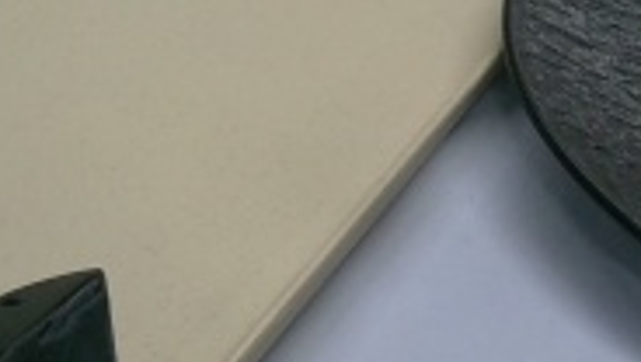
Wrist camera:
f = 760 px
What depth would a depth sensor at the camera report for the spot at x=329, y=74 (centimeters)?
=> 21.9 centimeters or so.
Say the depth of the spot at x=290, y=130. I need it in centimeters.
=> It's about 20.5 centimeters away.
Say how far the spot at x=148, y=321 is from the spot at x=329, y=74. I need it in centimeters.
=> Somewhere around 8.8 centimeters.
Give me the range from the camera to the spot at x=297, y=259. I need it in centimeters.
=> Around 17.6 centimeters.
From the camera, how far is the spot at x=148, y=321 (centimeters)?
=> 17.0 centimeters.
